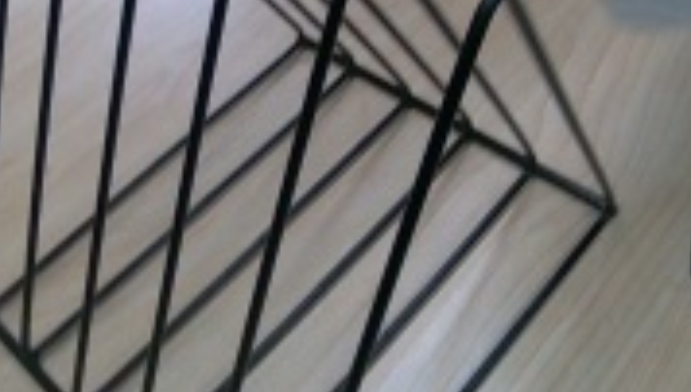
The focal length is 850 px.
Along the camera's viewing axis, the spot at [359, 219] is 34cm out.
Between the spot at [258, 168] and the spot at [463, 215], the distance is 9cm.
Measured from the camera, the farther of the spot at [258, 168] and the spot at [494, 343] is the spot at [258, 168].
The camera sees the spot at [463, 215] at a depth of 34cm.
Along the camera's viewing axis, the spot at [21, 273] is 33cm out.
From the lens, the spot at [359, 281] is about 33cm away.
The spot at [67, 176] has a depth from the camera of 36cm.
